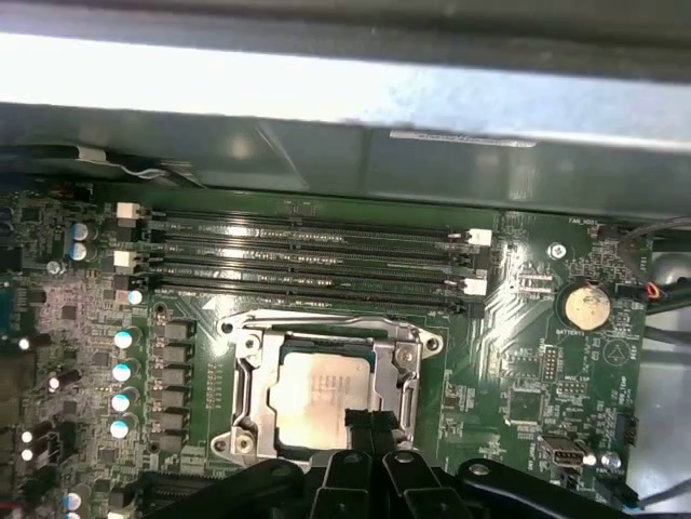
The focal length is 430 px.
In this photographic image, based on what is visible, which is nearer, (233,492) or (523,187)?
(233,492)

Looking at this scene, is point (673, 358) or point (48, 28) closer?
point (48, 28)

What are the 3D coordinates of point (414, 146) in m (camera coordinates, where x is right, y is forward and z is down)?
(0.016, 0.101, -0.028)

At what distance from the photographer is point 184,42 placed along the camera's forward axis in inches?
1.74

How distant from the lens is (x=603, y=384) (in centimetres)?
19.7

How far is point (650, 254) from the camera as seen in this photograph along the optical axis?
19.3 cm

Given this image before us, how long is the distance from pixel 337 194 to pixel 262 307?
62mm

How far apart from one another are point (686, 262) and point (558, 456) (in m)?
0.115

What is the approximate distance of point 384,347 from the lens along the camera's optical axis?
19.1 cm

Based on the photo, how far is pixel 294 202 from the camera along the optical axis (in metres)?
0.195

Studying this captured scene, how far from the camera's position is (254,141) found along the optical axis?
11.4 cm

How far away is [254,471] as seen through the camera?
107 mm

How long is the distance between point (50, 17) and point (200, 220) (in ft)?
0.510

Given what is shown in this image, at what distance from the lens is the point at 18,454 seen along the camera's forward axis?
19.8 centimetres

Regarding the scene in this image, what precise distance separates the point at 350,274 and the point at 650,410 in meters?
0.166

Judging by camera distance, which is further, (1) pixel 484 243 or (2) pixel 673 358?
(2) pixel 673 358

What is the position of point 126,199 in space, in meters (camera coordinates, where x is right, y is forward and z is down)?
(-0.101, 0.197, -0.030)

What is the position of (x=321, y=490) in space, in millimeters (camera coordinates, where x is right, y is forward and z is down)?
(-5, 92, 49)

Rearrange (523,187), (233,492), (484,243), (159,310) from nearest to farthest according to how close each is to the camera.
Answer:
1. (233,492)
2. (523,187)
3. (484,243)
4. (159,310)

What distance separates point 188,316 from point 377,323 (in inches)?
3.46

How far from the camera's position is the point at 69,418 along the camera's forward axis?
0.202m

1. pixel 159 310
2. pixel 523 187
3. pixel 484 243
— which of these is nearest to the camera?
pixel 523 187

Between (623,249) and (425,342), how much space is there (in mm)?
99
